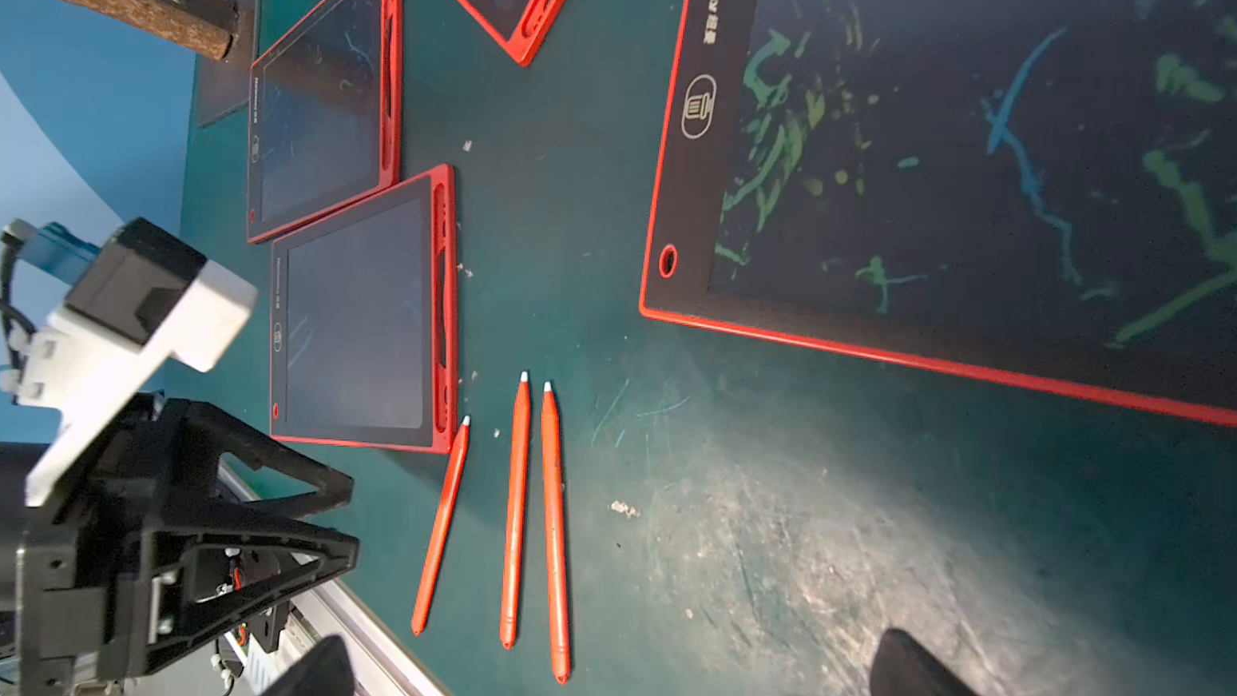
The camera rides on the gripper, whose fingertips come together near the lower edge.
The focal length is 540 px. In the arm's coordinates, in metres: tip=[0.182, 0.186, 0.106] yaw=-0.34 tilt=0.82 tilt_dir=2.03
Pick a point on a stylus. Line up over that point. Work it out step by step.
Stylus: pixel (457, 451)
Where the gripper would land: (791, 555)
Offset right in the image ≈ -0.168 m
Offset up in the image ≈ 0.023 m
Image right, in the arm's axes = (cos(yaw), sin(yaw)) = (cos(-0.34), sin(-0.34)) = (0.943, -0.333)
Image up, in the arm's axes = (-sin(yaw), cos(yaw)) = (0.333, 0.943)
Move = offset right × image right + offset up × image up = -0.168 × (0.943, -0.333) + 0.023 × (0.333, 0.943) = (-0.151, 0.078) m
New position = tip + move = (0.182, 0.186) + (-0.151, 0.078) = (0.031, 0.264) m
Distance to move = √((-0.151)² + 0.078²) = 0.170 m
Lined up already (within 0.02 m)? 0.170 ≥ 0.02, so no
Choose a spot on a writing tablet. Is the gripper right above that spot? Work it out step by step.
Writing tablet: pixel (362, 271)
Where the gripper would land: (791, 555)
Offset right in the image ≈ -0.265 m
Offset up in the image ≈ 0.123 m
Image right, in the arm's axes = (cos(yaw), sin(yaw)) = (cos(-0.34), sin(-0.34)) = (0.943, -0.333)
Image up, in the arm's axes = (-sin(yaw), cos(yaw)) = (0.333, 0.943)
Move = offset right × image right + offset up × image up = -0.265 × (0.943, -0.333) + 0.123 × (0.333, 0.943) = (-0.209, 0.204) m
New position = tip + move = (0.182, 0.186) + (-0.209, 0.204) = (-0.027, 0.390) m
Distance to move = √((-0.209)² + 0.204²) = 0.292 m
Lined up (within 0.02 m)? 0.292 ≥ 0.02, so no
